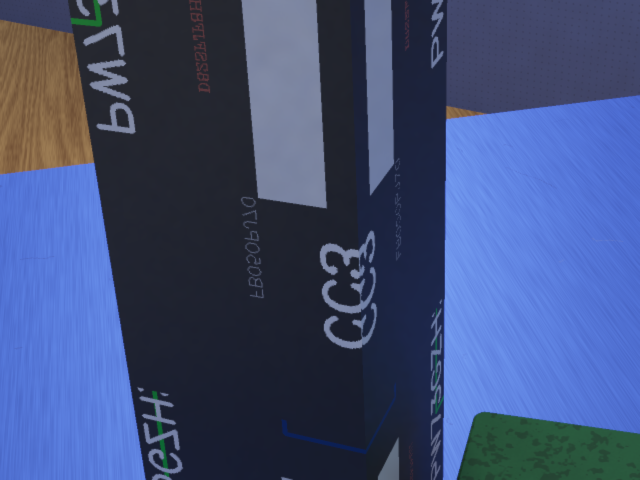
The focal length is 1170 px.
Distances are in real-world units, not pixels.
Input: Distance, the spot at 433,468 to the spot at 254,188?
Output: ~14.1cm
Input: Pick the nearer of the spot at 76,21 and the spot at 54,384.
Output: The spot at 76,21
Input: Tell me if the spot at 433,468 is beyond 80cm from the camera. (yes/no)
Output: No
Input: How do the spot at 543,417 and the spot at 439,327 compare, which is closer to the camera?
Output: The spot at 439,327
